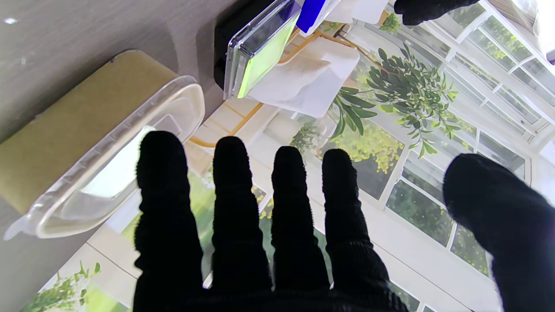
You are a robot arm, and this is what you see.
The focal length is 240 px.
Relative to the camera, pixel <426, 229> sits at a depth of 0.542 m.
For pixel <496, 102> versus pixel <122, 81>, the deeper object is pixel <496, 102>.
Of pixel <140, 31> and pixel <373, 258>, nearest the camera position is pixel <373, 258>.
